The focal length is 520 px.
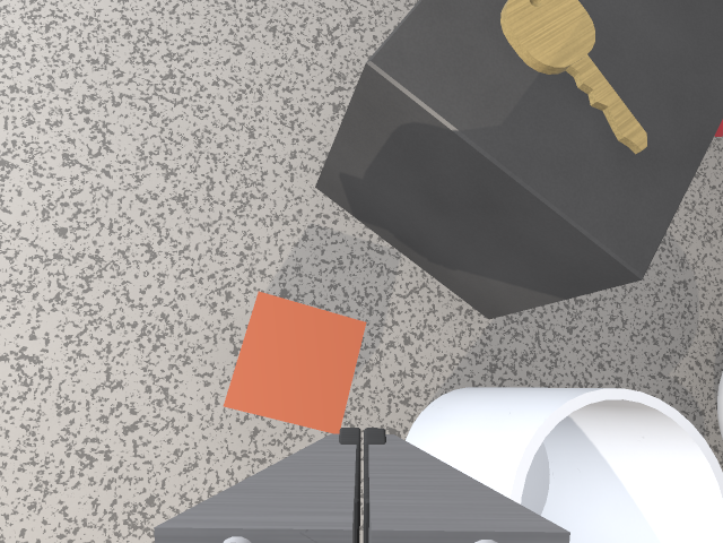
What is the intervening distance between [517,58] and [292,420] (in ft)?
0.43

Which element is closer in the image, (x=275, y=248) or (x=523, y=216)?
(x=523, y=216)

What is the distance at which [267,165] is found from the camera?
8.80 inches

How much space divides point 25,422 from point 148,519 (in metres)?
0.06

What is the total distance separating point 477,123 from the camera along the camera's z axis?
14.2cm

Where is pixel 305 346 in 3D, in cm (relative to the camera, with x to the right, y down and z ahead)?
(-1.9, 2.5, 17.3)

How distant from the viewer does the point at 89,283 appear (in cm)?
19.7

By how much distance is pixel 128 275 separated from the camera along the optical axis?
20.1 centimetres

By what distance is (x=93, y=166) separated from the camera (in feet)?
0.68

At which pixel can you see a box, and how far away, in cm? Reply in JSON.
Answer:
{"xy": [526, 148], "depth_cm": 14.4}

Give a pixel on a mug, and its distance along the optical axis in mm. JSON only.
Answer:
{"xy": [584, 460], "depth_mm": 198}

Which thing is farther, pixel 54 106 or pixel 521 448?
pixel 54 106

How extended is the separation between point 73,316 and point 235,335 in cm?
5.9

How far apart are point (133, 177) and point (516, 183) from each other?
0.15 metres

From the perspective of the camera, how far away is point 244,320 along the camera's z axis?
8.18 inches

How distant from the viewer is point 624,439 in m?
0.17

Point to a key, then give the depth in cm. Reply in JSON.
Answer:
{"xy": [566, 49], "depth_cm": 15.0}

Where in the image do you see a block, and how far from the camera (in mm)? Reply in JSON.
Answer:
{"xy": [296, 364], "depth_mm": 171}

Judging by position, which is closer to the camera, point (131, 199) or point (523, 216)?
point (523, 216)

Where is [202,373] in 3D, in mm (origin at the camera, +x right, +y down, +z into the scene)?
(-61, 39, 200)

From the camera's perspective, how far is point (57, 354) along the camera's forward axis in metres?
0.19
